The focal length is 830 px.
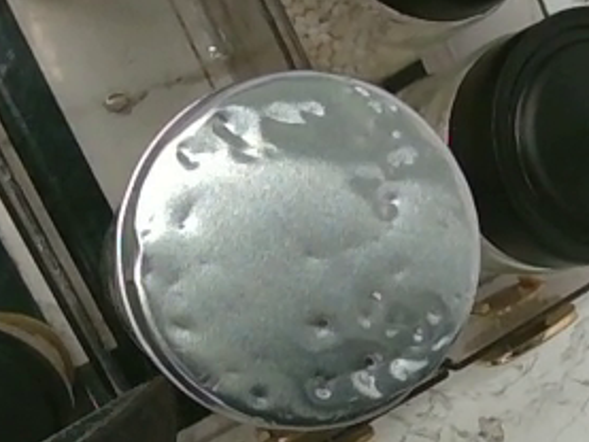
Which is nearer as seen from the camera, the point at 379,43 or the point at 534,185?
the point at 534,185

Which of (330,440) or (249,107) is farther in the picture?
(330,440)

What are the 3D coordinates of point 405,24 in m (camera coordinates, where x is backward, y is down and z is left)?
(-0.209, -0.049, -0.028)

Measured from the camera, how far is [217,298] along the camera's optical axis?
12.6cm

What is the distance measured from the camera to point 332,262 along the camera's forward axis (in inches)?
5.08

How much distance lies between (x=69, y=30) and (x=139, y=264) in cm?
16.8

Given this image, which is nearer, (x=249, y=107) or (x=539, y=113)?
(x=249, y=107)

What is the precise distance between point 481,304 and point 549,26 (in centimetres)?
10.8

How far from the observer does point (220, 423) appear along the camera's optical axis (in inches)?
10.83

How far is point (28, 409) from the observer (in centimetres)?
16.1

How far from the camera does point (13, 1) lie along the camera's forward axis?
0.270 m

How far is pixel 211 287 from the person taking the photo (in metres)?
0.125

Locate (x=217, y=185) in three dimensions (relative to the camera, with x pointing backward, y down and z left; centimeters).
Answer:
(-12.7, -0.5, 1.1)

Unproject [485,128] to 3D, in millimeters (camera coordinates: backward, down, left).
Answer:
(-188, -21, -44)

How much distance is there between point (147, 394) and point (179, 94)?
154 mm

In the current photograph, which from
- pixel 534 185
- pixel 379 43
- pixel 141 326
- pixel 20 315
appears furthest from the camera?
pixel 20 315

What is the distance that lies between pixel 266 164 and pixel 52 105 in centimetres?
16.0

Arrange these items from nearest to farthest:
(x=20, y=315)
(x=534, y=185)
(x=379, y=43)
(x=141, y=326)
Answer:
(x=141, y=326)
(x=534, y=185)
(x=379, y=43)
(x=20, y=315)

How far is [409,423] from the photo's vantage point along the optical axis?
29.2cm

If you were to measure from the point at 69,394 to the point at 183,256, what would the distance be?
0.059 metres

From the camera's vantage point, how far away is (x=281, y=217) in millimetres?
128

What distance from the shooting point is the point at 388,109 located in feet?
0.437

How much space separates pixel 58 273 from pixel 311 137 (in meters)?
0.159
